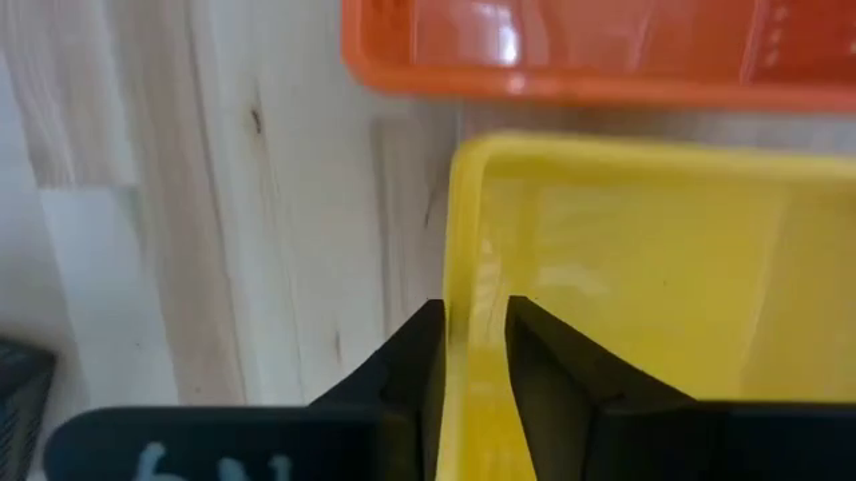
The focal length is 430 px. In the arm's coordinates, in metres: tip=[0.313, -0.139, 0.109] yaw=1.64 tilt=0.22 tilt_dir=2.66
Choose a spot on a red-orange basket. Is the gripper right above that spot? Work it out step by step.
Red-orange basket: at (729, 54)
Where the gripper would land: (428, 239)
Gap right in the picture ~ 0.130 m
Gap up in the picture ~ 0.088 m
Picture right, in the arm's axes = (cos(yaw), sin(yaw)) = (cos(1.64), sin(1.64)) = (-0.069, 0.998)
Picture up, in the arm's axes = (-sin(yaw), cos(yaw)) = (-0.998, -0.069)
Move = gap right * picture right + gap up * picture up = 0.130 * (-0.069, 0.998) + 0.088 * (-0.998, -0.069) = (-0.097, 0.124) m
Goal = tip + move = (0.313, -0.139) + (-0.097, 0.124) = (0.216, -0.015) m
Length of the move = sqrt((-0.097)**2 + 0.124**2) = 0.157 m
Lined up (within 0.02 m)? 0.157 >= 0.02, so no
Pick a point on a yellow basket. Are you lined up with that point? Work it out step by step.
Yellow basket: at (678, 246)
Where the gripper would land: (428, 239)
Gap right in the picture ~ 0.104 m
Gap up in the picture ~ 0.004 m
Picture right, in the arm's axes = (cos(yaw), sin(yaw)) = (cos(1.64), sin(1.64)) = (-0.069, 0.998)
Picture up, in the arm's axes = (-sin(yaw), cos(yaw)) = (-0.998, -0.069)
Move = gap right * picture right + gap up * picture up = 0.104 * (-0.069, 0.998) + 0.004 * (-0.998, -0.069) = (-0.011, 0.104) m
Goal = tip + move = (0.313, -0.139) + (-0.011, 0.104) = (0.302, -0.035) m
Length of the move = sqrt((-0.011)**2 + 0.104**2) = 0.105 m
Lined up (within 0.02 m)? 0.105 >= 0.02, so no
